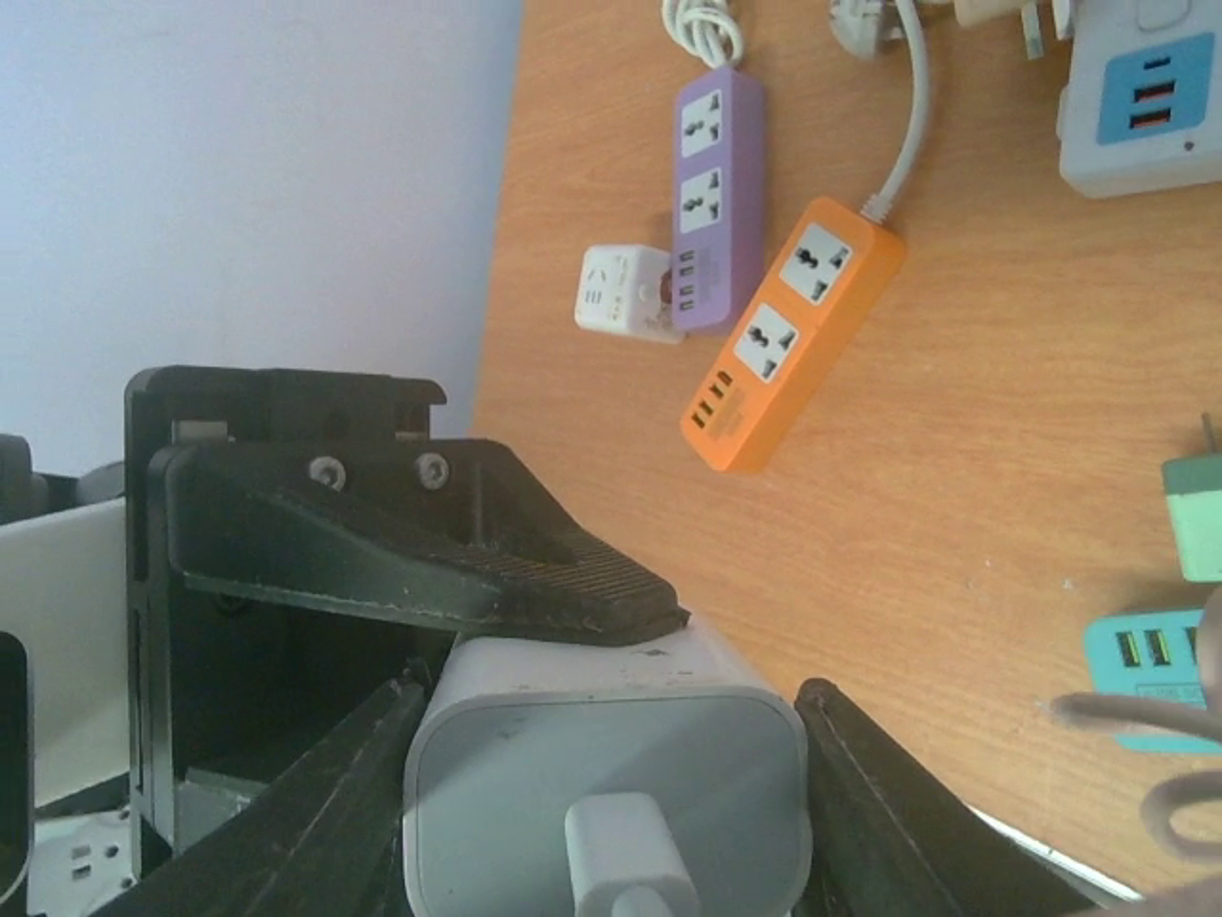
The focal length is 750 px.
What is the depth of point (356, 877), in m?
0.068
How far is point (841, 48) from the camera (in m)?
0.423
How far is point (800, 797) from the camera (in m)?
0.083
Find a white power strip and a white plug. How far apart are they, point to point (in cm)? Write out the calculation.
White power strip: at (1138, 128), depth ≈ 28.2 cm
White plug: at (625, 277), depth ≈ 47.2 cm
Gap across the image ≈ 19.1 cm
Depth gap = 47.2 − 28.2 = 19.0 cm
Distance = √(gap across the image² + depth gap²) = √(19.1² + 19.0²) = 26.9 cm
